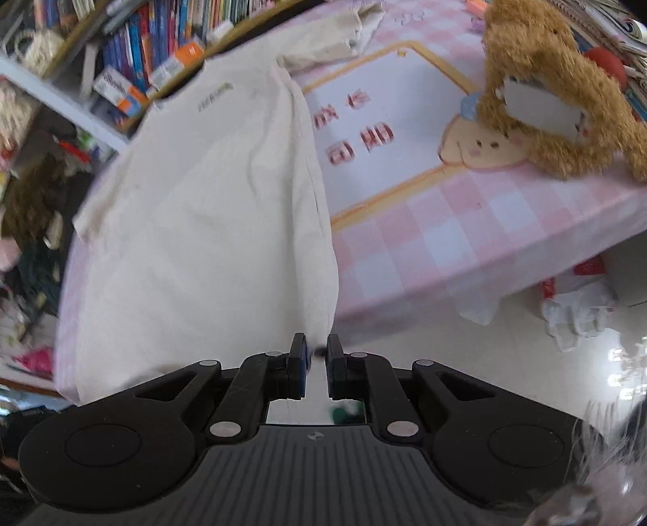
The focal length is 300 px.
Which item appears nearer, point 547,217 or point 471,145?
point 547,217

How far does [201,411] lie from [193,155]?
0.394 m

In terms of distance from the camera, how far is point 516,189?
166 mm

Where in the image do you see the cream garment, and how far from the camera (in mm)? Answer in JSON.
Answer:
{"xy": [202, 227], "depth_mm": 299}

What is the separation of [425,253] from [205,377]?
15.5cm

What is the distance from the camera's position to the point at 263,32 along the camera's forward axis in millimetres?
487

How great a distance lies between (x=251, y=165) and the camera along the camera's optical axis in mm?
274

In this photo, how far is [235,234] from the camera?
10.31 inches

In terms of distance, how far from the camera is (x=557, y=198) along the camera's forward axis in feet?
0.489

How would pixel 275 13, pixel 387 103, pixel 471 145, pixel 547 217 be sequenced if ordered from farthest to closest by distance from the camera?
pixel 275 13
pixel 387 103
pixel 471 145
pixel 547 217

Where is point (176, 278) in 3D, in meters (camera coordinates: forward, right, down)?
(0.294, -0.143, 0.009)

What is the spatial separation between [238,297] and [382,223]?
0.130 m

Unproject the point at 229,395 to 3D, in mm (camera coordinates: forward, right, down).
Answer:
(70, -21, 31)

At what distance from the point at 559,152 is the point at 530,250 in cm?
7.1

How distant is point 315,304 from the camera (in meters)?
0.158

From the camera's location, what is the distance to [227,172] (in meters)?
0.315

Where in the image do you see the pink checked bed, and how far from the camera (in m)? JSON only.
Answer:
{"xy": [425, 251], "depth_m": 0.187}

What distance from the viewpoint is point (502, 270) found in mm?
166

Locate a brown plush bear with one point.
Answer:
(558, 93)

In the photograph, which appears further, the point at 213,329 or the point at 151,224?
the point at 151,224
